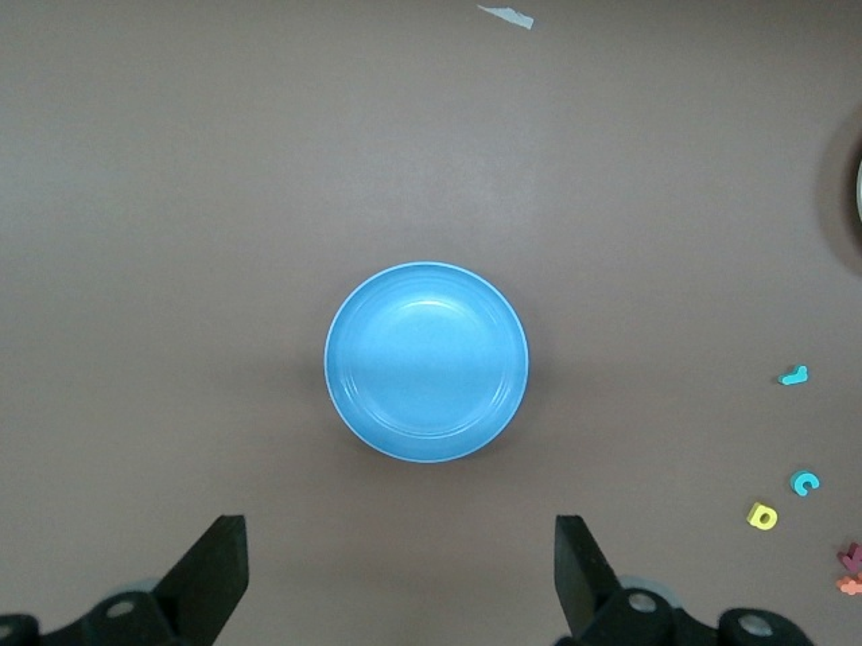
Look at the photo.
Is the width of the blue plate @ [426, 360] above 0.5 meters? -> no
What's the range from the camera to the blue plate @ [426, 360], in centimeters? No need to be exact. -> 52 centimeters
